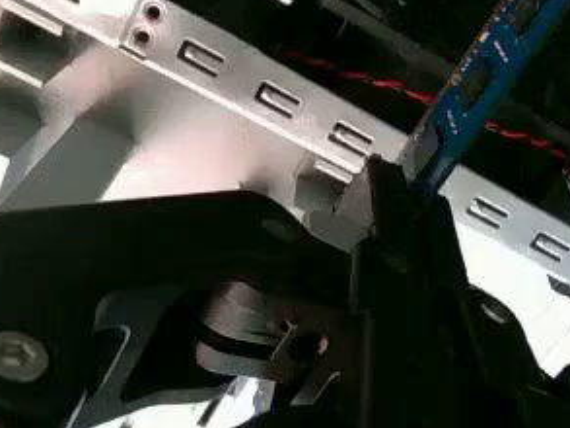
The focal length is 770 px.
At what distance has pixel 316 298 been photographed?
4.50 inches

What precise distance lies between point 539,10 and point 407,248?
0.05 m

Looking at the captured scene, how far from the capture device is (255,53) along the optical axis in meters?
0.20

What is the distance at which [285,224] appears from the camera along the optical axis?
0.13 metres

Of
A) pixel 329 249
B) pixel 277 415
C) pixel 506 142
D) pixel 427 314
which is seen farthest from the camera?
pixel 506 142

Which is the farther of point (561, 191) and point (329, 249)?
point (561, 191)

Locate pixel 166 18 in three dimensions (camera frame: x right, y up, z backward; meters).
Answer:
(-0.029, 0.049, -0.199)

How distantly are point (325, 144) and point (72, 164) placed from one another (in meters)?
0.18

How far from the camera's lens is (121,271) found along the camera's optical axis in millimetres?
95

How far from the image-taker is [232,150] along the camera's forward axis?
0.39 m

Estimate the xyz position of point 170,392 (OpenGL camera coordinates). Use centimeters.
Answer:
(-1.6, -2.5, -10.8)

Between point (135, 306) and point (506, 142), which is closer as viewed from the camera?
point (135, 306)

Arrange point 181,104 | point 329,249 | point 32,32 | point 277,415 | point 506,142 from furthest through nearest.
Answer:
point 181,104 → point 32,32 → point 506,142 → point 329,249 → point 277,415

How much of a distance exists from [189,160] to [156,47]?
19.6cm

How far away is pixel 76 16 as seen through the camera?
20.0cm

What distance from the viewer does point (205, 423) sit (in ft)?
1.52

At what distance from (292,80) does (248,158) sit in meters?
0.19

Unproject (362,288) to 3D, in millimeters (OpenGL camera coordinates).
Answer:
(11, -11, -111)

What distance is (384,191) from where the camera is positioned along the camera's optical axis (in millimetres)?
152

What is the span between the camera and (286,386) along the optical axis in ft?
0.37

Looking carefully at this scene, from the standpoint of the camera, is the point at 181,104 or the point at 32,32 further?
the point at 181,104
